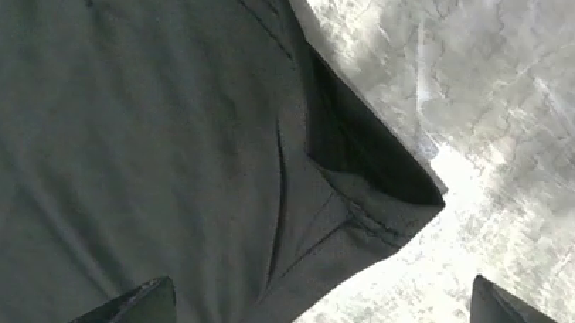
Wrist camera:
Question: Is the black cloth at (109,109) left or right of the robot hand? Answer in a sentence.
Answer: Relative to the gripper, the black cloth at (109,109) is on the left.

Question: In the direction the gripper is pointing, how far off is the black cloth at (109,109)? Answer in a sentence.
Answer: Along the tool axis, the black cloth at (109,109) sits beyond the tool tip by 6.6 cm.

